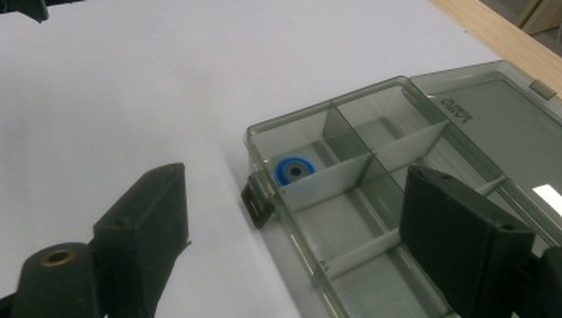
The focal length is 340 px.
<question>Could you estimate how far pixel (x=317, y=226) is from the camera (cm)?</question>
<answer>22.3 cm</answer>
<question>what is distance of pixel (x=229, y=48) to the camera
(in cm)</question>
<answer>32.4 cm</answer>
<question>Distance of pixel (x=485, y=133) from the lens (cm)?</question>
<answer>27.8 cm</answer>
